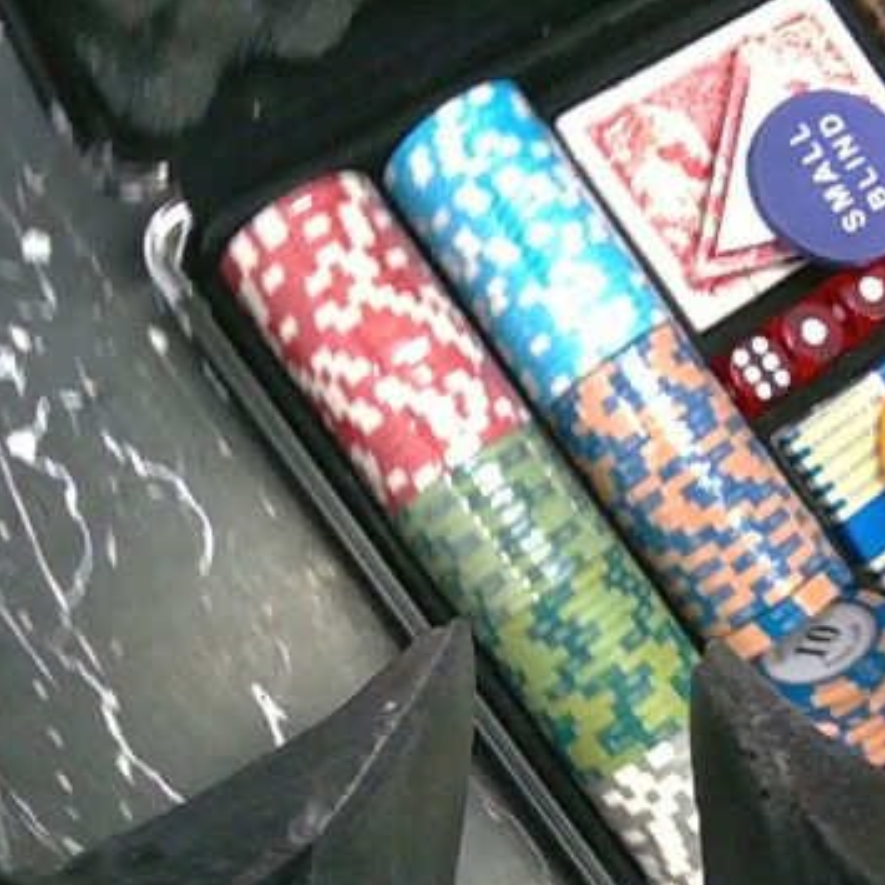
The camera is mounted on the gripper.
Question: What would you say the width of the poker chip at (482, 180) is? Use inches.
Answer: 1.5 inches

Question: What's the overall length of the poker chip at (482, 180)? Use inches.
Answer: 2.6 inches

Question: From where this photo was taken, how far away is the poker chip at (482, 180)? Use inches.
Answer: 9.5 inches

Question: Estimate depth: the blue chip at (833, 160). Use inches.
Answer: 10.8 inches

